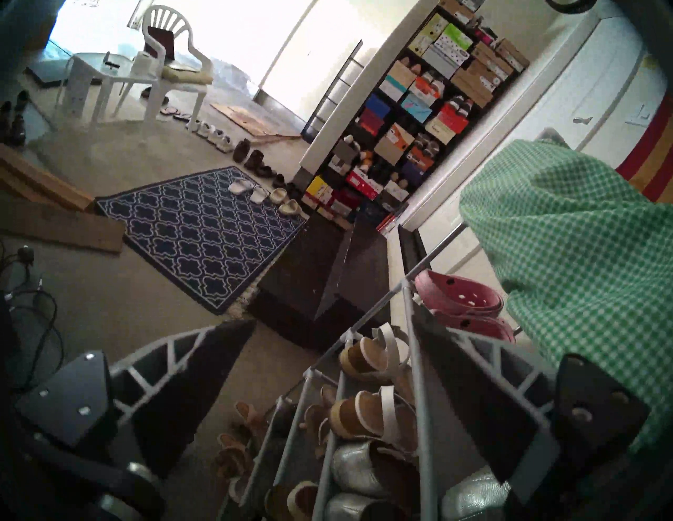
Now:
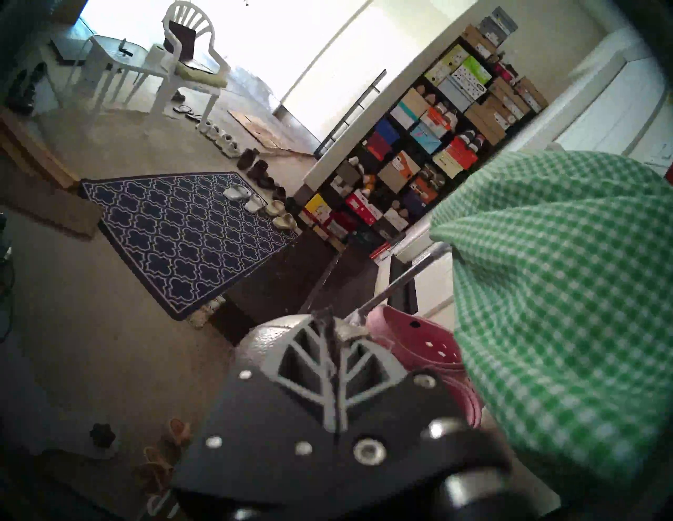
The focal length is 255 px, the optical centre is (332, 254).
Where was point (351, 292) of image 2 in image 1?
[367, 266]
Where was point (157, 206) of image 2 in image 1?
[172, 211]
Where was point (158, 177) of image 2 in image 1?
[165, 183]
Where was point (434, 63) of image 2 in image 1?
[415, 34]
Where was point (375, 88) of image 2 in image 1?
[353, 61]
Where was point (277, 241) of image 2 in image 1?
[287, 228]
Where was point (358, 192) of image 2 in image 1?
[356, 169]
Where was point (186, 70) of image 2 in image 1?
[174, 73]
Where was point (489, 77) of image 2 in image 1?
[471, 42]
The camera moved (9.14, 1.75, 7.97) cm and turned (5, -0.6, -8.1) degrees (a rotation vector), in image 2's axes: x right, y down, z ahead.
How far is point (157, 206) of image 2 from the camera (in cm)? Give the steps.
Same point in image 1: (172, 211)
Lens distortion: too large to triangulate
Depth by eye ≈ 113.7 cm
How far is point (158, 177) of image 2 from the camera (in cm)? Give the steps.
Same point in image 1: (165, 183)
Lens distortion: too large to triangulate
Depth by eye ≈ 126.4 cm
